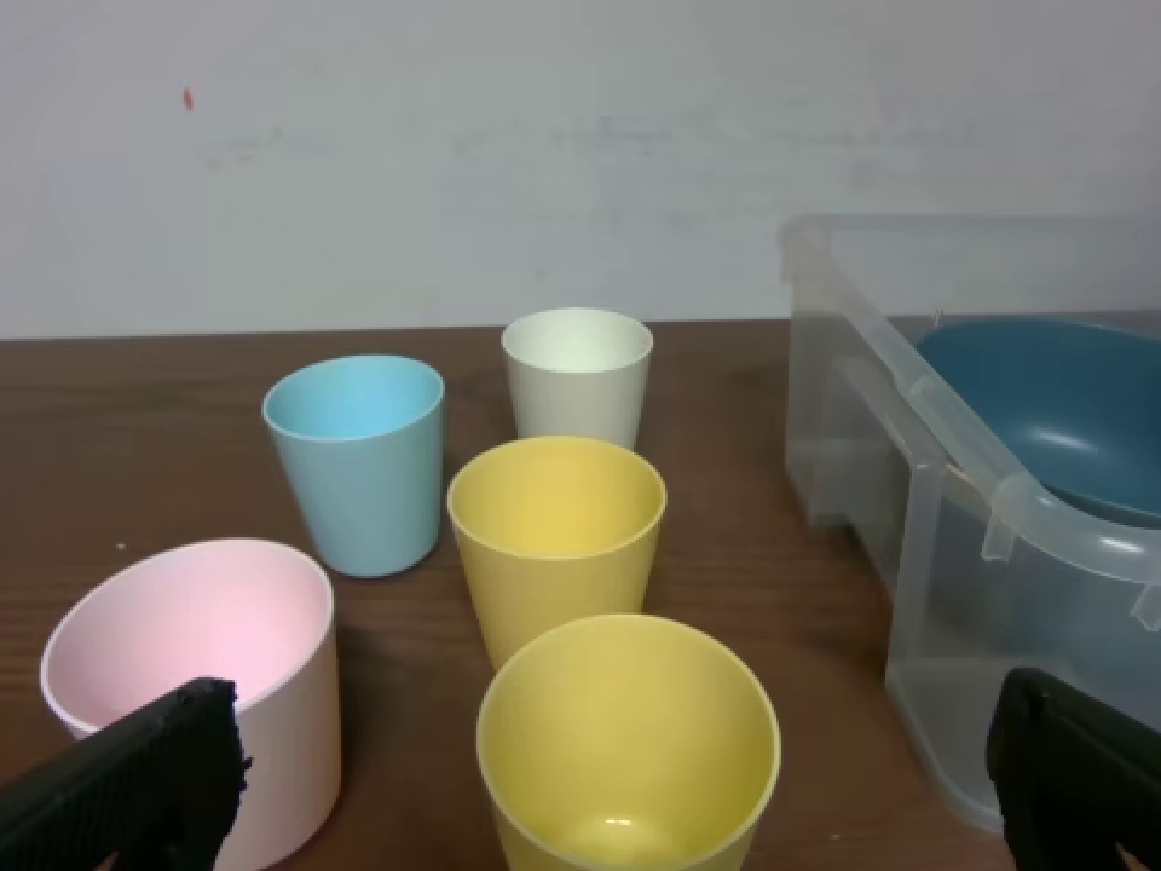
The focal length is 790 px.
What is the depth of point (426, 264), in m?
0.571
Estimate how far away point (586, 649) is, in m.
0.226
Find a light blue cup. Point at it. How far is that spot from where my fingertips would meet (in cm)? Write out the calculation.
Where the fingertips would meet: at (592, 714), depth: about 9.5 cm
Light blue cup: at (356, 410), depth: about 36.5 cm
Forward = object depth - fingertip depth = 36.5 - 9.5 = 27.0 cm
Right of the fingertips: about -11.2 cm
Down from the fingertips: about -4.6 cm
Straight-line distance = sqrt(forward^2 + right^2 + down^2) = sqrt(27.0^2 + (-11.2)^2 + (-4.6)^2) = 29.6 cm
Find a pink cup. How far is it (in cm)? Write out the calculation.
Location: (216, 608)
Opposite edges: (116, 575), (339, 783)
Size in pixels = sqrt((339 - 116)^2 + (783 - 575)^2) = 305 px
Physical size: about 9.7 cm
Distance from the camera = focal length * physical size / size in pixels = 790 * 9.7 / 305 = 25.1 cm
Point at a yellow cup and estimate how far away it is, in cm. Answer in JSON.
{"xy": [555, 499], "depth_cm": 31.8}
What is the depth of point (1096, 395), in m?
0.376
